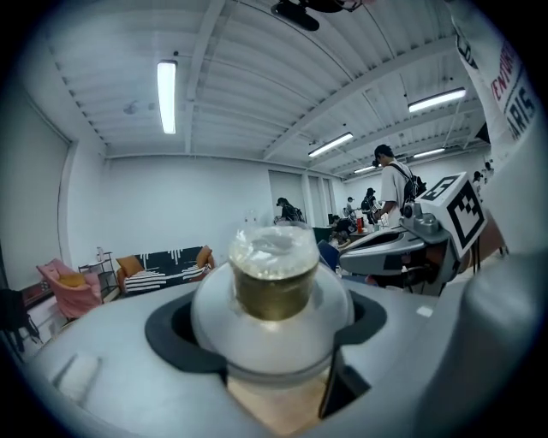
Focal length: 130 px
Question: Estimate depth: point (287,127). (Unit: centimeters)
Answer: 240.1

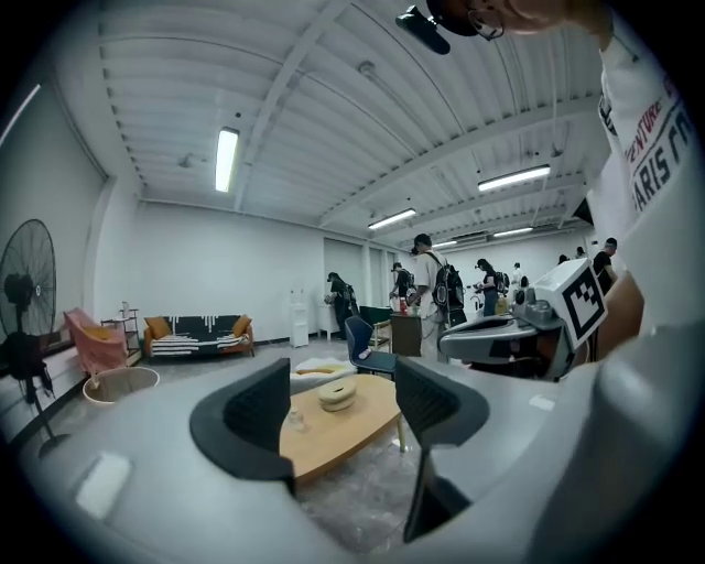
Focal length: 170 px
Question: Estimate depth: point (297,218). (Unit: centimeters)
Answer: 367.8

